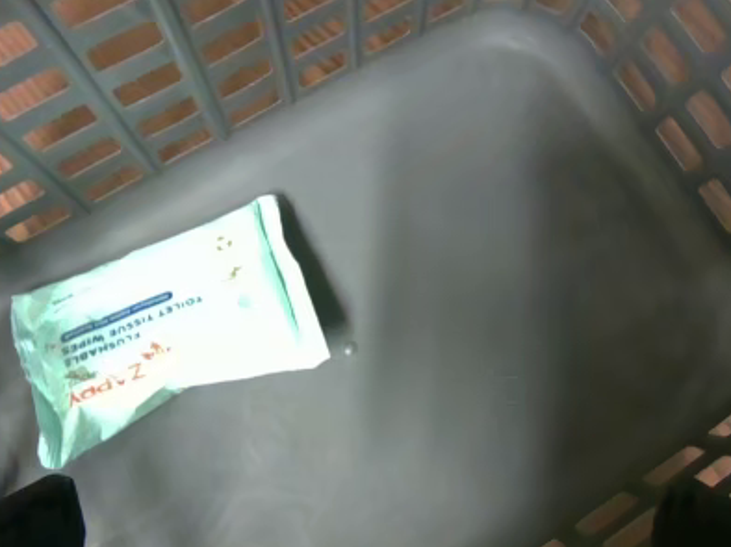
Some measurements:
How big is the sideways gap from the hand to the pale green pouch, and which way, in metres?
0.074 m to the left
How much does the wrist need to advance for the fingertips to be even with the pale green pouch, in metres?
0.154 m
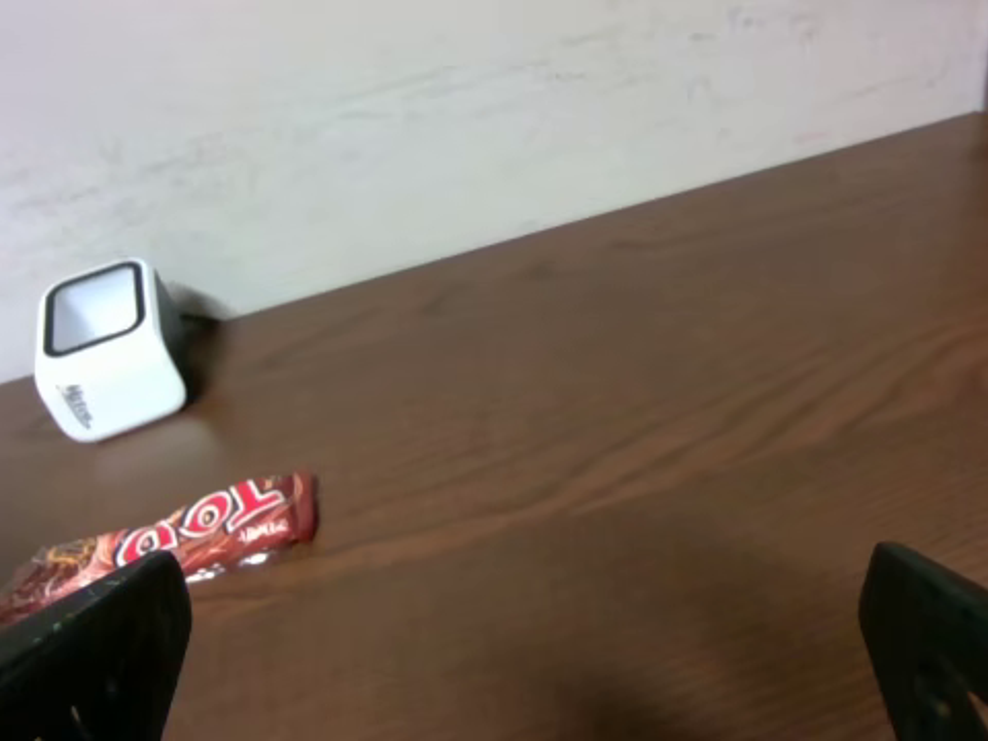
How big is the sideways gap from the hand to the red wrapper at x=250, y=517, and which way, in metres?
0.137 m to the left
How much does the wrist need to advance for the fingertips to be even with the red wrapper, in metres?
0.204 m
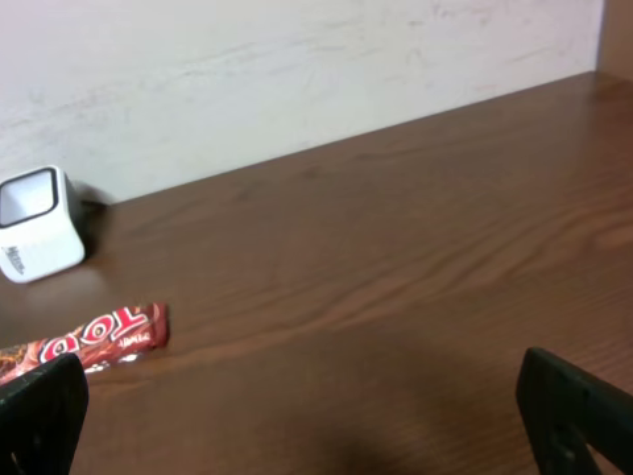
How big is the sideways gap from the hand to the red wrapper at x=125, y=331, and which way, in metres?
0.137 m to the left
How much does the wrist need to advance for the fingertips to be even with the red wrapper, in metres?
0.204 m
